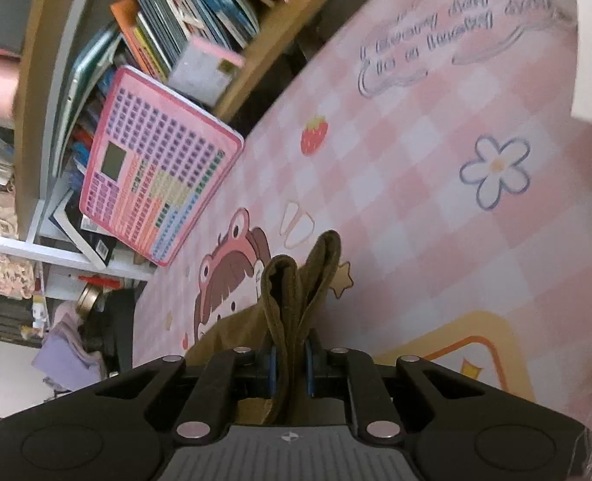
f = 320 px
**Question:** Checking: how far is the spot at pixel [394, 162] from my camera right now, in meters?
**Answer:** The spot at pixel [394, 162] sits 0.204 meters from the camera.

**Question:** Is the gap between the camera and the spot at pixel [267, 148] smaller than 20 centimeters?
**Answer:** no

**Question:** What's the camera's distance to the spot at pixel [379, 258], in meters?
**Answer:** The range from the camera to the spot at pixel [379, 258] is 0.198 meters.

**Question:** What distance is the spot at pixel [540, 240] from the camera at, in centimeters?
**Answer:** Looking through the camera, the spot at pixel [540, 240] is about 11.9 centimeters away.

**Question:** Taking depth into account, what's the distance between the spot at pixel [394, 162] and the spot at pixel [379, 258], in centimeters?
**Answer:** The straight-line distance between the spot at pixel [394, 162] and the spot at pixel [379, 258] is 6.5 centimeters.

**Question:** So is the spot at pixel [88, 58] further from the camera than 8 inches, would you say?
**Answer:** yes

